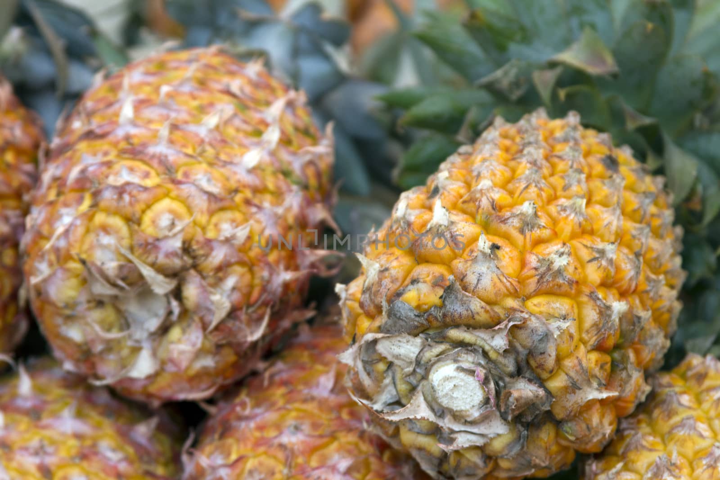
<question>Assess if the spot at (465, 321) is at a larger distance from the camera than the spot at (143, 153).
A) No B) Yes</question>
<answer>A</answer>
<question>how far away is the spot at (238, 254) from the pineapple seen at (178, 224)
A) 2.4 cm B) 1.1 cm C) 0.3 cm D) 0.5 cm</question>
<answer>A</answer>
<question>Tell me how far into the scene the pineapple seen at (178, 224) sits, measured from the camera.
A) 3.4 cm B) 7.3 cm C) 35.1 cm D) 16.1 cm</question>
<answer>C</answer>
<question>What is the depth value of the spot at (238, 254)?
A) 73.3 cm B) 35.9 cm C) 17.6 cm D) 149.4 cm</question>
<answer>B</answer>
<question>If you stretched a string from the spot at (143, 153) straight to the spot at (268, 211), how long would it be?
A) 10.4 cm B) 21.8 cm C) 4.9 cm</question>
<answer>C</answer>
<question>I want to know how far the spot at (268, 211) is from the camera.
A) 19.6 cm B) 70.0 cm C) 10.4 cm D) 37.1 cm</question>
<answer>D</answer>
